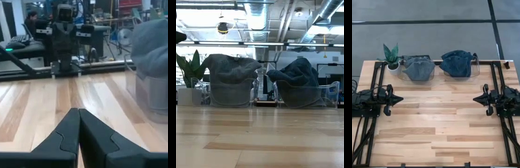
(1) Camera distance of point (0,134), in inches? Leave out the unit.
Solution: 15.8
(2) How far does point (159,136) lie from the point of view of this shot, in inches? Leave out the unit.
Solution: 15.4
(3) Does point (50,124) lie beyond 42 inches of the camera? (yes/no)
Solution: No.
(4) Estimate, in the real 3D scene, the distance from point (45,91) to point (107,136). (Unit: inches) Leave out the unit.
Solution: 22.6
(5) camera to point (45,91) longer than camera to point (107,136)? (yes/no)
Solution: Yes.
